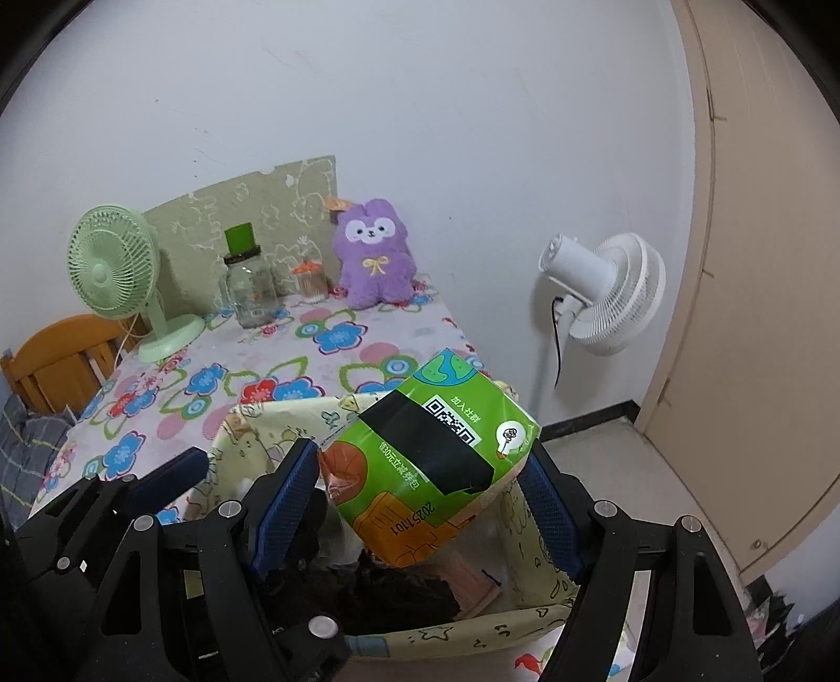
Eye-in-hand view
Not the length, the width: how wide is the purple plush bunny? Around 12.8 centimetres
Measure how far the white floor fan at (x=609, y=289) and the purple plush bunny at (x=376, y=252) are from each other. Around 46.9 centimetres
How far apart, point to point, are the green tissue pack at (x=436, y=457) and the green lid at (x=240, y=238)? Around 53.5 centimetres
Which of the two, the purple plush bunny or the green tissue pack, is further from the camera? The purple plush bunny
